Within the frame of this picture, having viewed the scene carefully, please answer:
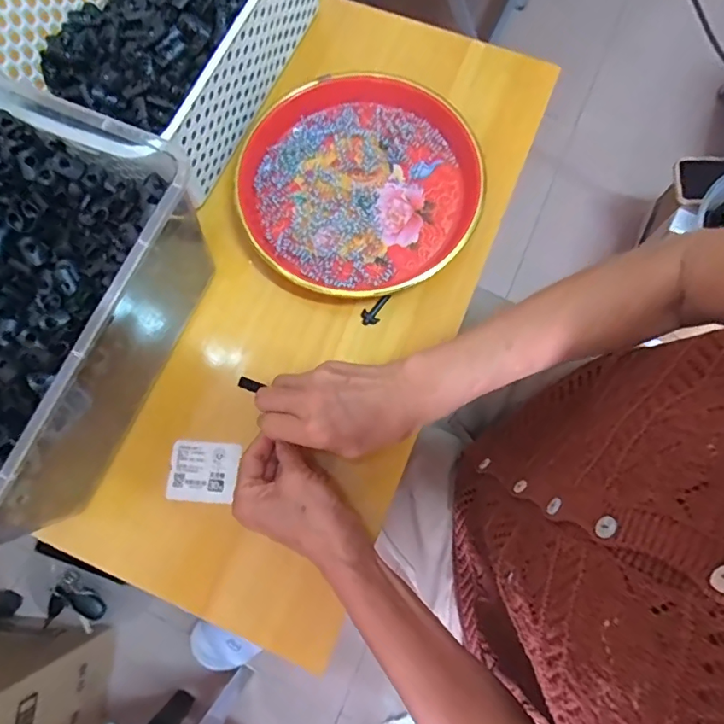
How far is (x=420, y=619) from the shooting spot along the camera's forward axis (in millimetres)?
346

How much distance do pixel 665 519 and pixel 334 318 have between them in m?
0.299

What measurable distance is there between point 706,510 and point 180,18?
1.735 ft

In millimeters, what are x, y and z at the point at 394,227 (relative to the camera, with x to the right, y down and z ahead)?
(30, -125, 466)

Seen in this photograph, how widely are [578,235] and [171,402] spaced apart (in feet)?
3.328

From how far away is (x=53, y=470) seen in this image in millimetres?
347

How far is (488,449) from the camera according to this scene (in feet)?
1.509

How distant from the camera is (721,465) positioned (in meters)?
0.210

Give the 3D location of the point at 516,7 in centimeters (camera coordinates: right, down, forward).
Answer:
(35.5, -81.4, 115.3)

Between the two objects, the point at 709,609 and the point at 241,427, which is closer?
the point at 709,609

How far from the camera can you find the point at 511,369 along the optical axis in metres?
0.353

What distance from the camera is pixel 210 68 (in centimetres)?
38.9

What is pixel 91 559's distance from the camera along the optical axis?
0.409m

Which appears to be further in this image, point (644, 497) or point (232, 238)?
point (232, 238)

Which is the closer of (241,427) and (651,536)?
(651,536)

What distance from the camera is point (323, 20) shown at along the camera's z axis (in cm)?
53.4

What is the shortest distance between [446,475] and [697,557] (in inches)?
10.92

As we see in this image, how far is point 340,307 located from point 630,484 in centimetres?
27.7

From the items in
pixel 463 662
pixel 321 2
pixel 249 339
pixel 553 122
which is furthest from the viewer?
pixel 553 122

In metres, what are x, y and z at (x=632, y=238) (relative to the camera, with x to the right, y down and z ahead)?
(0.558, -0.255, 1.038)

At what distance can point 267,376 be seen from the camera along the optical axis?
0.442 metres

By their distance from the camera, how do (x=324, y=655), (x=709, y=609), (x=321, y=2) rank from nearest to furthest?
1. (x=709, y=609)
2. (x=324, y=655)
3. (x=321, y=2)

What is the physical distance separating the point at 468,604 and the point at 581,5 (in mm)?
1210
